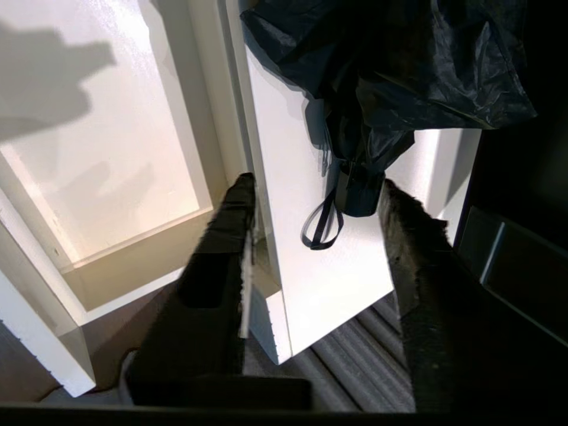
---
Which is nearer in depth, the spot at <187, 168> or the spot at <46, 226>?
spot at <46, 226>

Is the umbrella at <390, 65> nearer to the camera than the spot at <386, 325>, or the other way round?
umbrella at <390, 65>

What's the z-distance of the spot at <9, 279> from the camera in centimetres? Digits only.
22.9

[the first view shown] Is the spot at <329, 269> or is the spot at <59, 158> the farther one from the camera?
spot at <329, 269>

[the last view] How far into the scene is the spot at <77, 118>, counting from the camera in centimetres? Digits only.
32.3

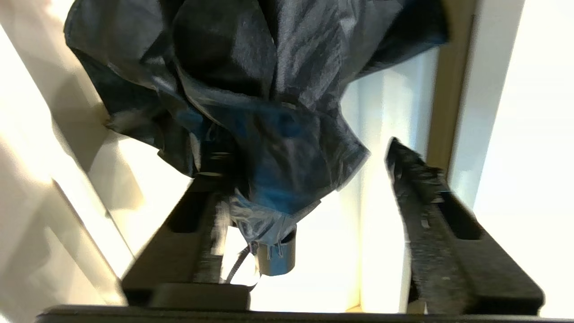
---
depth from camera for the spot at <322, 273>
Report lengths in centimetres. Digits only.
33.0

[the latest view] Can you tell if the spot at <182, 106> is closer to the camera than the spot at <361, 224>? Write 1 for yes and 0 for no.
1

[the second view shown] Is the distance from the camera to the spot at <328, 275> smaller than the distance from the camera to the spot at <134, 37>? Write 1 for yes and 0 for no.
0

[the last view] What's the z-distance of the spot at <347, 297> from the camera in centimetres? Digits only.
36.3

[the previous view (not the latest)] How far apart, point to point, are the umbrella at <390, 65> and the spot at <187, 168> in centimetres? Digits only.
26.8

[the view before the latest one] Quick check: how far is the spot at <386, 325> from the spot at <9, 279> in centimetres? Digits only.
63.6

